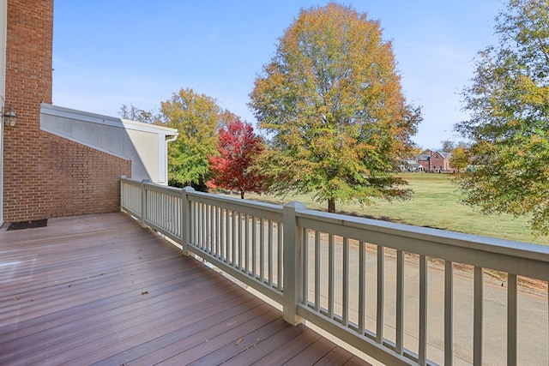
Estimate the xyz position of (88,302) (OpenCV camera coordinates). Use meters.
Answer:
(-1.65, 1.06, 2.54)

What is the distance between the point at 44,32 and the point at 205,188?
561 inches

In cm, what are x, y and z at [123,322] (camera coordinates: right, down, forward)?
(-116, 108, 221)

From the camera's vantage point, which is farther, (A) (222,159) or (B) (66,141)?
(A) (222,159)

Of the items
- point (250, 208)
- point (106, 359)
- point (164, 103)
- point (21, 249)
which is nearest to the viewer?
point (106, 359)

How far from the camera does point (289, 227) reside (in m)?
2.16

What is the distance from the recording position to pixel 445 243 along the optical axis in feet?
4.26

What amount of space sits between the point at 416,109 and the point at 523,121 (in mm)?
3542

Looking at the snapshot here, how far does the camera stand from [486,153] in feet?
23.1

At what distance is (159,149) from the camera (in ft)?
29.8

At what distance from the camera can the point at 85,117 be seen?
7.57m

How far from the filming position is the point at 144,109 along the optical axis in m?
25.2

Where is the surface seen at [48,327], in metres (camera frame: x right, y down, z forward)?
(-1.68, 1.08, 2.12)

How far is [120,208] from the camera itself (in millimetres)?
7641

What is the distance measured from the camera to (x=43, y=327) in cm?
212

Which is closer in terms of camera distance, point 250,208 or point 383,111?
point 250,208

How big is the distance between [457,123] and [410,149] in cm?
194

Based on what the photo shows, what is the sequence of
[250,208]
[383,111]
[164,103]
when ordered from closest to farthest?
[250,208], [383,111], [164,103]

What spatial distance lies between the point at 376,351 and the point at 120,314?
1977mm

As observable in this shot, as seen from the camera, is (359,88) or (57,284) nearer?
(57,284)

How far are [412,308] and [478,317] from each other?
12.2 feet

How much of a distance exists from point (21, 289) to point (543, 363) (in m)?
5.53

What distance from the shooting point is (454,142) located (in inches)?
336
